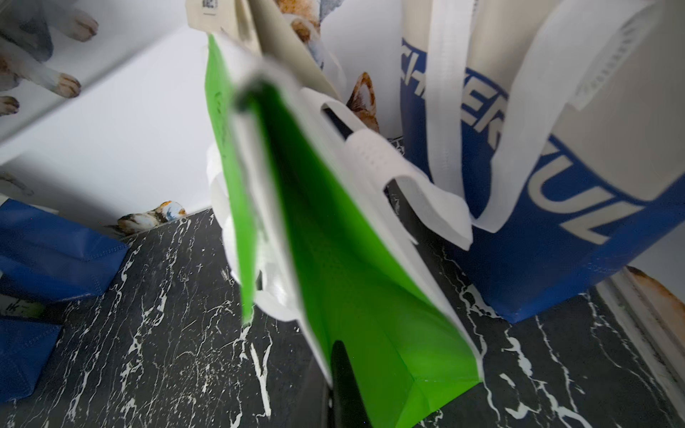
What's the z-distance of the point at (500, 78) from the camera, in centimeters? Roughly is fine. Roughly 13 cm
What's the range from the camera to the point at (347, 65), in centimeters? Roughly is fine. Roughly 33 cm
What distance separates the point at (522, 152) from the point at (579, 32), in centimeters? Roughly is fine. Roughly 5 cm
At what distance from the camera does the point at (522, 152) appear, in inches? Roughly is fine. Roughly 5 in
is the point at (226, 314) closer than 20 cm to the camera No
